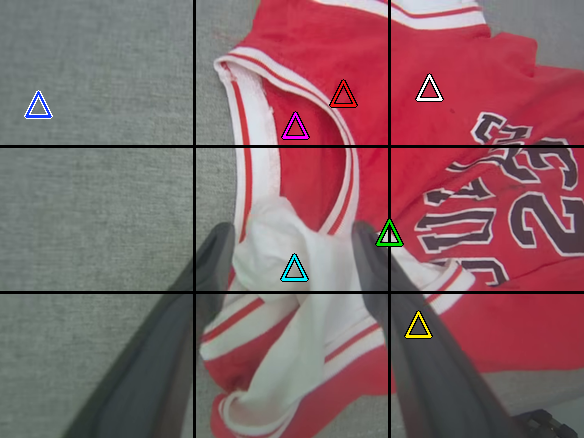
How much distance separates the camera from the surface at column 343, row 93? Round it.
Roughly 18 centimeters.
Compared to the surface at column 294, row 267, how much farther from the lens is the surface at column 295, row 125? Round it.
Roughly 4 centimeters.
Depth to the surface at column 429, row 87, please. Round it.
Roughly 19 centimeters.
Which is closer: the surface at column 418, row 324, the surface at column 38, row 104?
The surface at column 418, row 324.
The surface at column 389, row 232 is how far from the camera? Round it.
Roughly 17 centimeters.
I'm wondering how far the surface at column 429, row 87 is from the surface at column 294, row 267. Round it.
Roughly 15 centimeters.
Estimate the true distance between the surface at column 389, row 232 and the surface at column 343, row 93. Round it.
Roughly 9 centimeters.
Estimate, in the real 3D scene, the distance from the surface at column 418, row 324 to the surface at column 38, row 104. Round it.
Roughly 19 centimeters.
